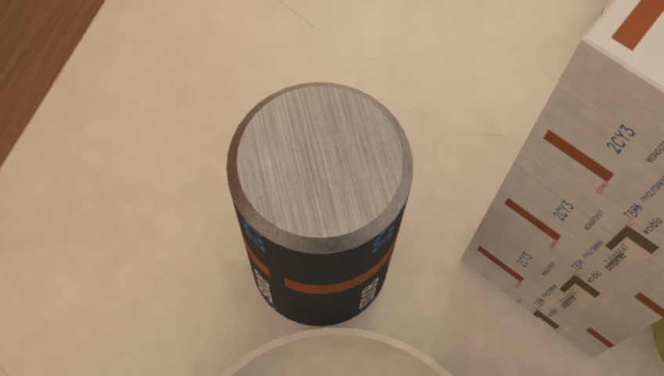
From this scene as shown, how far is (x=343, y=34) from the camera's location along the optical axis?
0.441 metres

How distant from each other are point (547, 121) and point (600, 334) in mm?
138

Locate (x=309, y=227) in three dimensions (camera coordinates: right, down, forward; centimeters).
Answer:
(-0.8, 1.3, 26.9)

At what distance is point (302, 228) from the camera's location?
26.9 centimetres

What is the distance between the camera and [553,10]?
0.450m

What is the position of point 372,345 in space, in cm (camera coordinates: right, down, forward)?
(1.7, 6.7, 34.0)

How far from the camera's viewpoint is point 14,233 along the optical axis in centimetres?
39.5

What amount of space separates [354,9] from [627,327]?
22.7cm

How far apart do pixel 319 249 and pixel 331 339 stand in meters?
0.083

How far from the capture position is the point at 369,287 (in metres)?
0.341

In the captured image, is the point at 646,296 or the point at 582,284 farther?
the point at 582,284

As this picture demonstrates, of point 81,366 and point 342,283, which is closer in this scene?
point 342,283

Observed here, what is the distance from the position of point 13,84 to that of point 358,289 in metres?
0.339

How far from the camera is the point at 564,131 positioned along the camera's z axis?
0.814ft

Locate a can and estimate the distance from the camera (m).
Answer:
[319,198], 0.273 m

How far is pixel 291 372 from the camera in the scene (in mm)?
350

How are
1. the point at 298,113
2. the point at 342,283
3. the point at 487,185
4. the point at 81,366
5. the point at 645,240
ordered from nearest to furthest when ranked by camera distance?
the point at 645,240
the point at 298,113
the point at 342,283
the point at 81,366
the point at 487,185

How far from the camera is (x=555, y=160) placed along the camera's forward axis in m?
0.265
